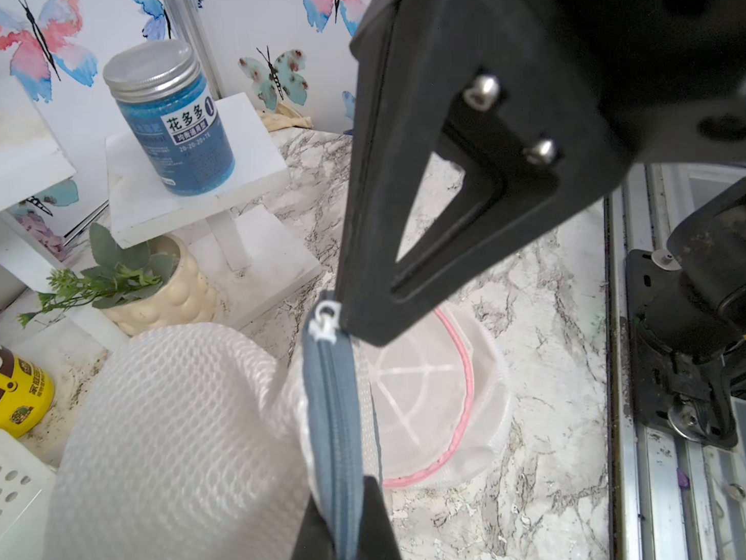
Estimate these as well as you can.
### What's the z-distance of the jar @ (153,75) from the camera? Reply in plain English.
Looking through the camera, the jar @ (153,75) is about 22.4 centimetres away.

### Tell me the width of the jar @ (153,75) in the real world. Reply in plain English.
To grasp the jar @ (153,75), the gripper must open about 6.0 centimetres.

